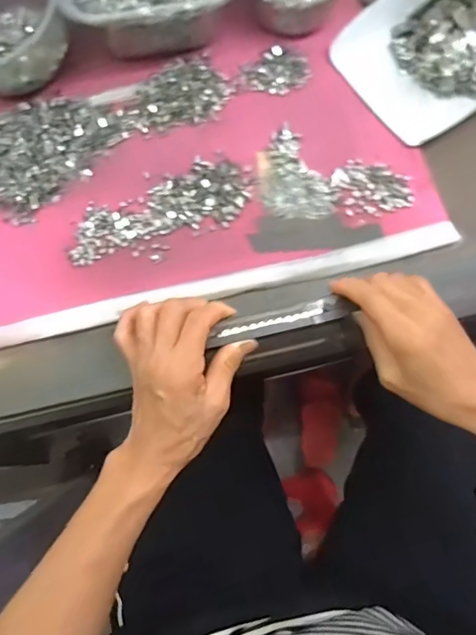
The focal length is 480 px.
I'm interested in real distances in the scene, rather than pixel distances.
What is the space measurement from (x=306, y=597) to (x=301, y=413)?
0.533 metres

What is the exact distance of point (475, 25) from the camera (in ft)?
1.597

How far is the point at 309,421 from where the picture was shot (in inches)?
41.65

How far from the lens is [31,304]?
41.2 cm

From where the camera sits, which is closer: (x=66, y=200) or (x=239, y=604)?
(x=66, y=200)

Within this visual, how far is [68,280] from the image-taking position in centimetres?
42.2

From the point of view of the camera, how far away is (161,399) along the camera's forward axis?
34.2 centimetres

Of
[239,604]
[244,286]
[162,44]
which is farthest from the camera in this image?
[239,604]

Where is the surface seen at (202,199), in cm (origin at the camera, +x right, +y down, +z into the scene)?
(-3.3, -10.9, 44.1)

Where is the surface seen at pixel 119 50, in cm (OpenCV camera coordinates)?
(-11.8, -26.6, 47.4)

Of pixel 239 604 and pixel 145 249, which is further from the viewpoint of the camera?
pixel 239 604

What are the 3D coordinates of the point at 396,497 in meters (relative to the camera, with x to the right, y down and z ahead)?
(0.185, 0.210, 0.565)

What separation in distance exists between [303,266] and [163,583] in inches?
14.35

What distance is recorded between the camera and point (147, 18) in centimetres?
43.3

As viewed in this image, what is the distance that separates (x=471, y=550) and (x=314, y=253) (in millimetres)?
373

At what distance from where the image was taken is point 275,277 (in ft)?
1.395

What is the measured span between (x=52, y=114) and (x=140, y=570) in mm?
469

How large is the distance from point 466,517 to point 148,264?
0.441 m

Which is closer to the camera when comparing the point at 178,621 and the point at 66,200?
the point at 66,200

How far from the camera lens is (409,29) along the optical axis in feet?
1.633

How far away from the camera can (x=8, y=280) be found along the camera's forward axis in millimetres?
416

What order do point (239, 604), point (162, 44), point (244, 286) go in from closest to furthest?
point (244, 286)
point (162, 44)
point (239, 604)

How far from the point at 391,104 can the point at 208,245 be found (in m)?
0.239
